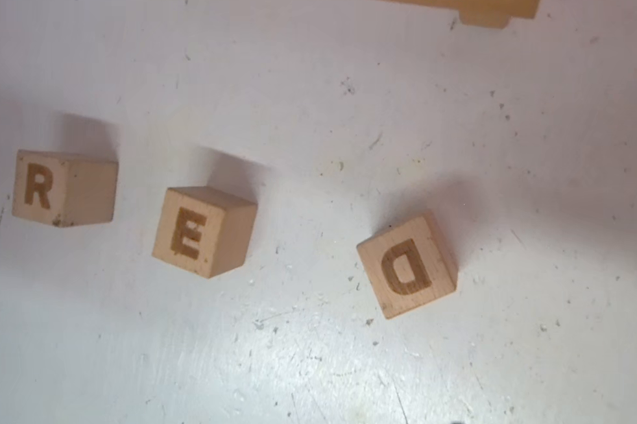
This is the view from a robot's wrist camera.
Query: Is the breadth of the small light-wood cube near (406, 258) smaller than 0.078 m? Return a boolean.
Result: True
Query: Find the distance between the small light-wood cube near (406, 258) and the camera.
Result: About 16.8 cm.
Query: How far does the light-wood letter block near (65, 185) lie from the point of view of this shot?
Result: 20.4 cm.
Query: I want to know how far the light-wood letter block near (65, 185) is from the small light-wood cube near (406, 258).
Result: 16.3 cm or so.
